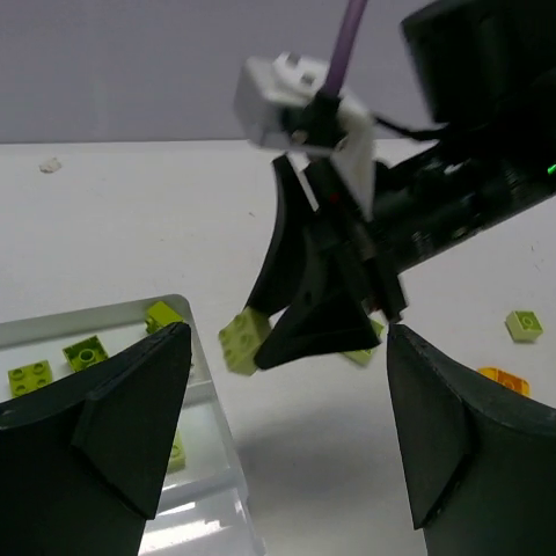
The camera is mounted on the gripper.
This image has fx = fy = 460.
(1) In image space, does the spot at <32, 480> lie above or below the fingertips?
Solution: In the photo, the spot at <32, 480> is below the fingertips.
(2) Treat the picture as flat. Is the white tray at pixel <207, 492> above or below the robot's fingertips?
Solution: In the picture, the white tray at pixel <207, 492> is below the robot's fingertips.
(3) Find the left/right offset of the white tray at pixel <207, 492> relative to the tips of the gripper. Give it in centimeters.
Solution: Looks like 7.5 cm left.
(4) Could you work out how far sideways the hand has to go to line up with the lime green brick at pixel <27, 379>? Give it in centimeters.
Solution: That's 23.2 cm left.
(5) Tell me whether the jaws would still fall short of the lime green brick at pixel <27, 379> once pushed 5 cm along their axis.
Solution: yes
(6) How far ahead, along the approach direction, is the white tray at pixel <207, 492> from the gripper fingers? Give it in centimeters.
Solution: The white tray at pixel <207, 492> is 2.2 cm ahead.
